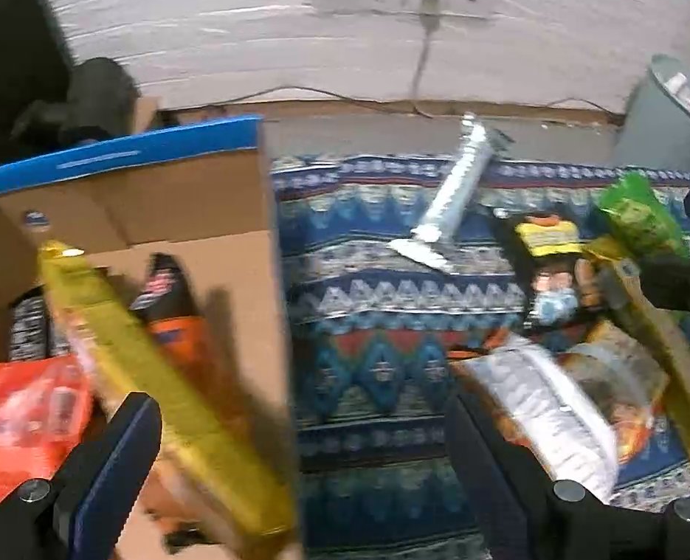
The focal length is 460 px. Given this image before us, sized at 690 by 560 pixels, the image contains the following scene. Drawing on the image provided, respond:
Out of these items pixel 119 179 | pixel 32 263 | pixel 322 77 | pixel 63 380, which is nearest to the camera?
pixel 63 380

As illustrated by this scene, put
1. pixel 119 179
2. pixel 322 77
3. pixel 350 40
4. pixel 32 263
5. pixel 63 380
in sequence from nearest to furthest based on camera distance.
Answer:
1. pixel 63 380
2. pixel 119 179
3. pixel 32 263
4. pixel 350 40
5. pixel 322 77

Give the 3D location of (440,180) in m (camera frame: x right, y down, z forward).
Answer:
(0.078, -0.080, 0.354)

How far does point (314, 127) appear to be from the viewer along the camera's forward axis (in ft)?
3.00

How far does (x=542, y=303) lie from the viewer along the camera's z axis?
0.29m

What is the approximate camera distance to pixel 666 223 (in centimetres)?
29.5

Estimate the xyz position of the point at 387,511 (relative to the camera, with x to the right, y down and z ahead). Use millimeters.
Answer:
(26, 131, 234)

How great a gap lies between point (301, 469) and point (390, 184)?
0.22 m

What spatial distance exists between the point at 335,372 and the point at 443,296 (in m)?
0.10

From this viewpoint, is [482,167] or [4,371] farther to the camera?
[482,167]

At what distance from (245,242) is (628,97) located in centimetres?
105.1

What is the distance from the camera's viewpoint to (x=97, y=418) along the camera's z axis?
0.23m

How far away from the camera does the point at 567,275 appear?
0.988 ft

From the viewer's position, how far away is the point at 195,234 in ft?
1.09

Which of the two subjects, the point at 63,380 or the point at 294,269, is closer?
the point at 63,380

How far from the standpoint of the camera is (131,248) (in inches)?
13.11

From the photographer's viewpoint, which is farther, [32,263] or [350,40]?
[350,40]

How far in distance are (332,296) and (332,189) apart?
92mm

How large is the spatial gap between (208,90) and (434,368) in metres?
0.81

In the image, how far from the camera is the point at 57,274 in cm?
20.8

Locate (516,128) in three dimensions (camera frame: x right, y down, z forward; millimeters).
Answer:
(398, -342, 948)

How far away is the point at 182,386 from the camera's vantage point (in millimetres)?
179

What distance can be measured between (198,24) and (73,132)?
0.31 metres
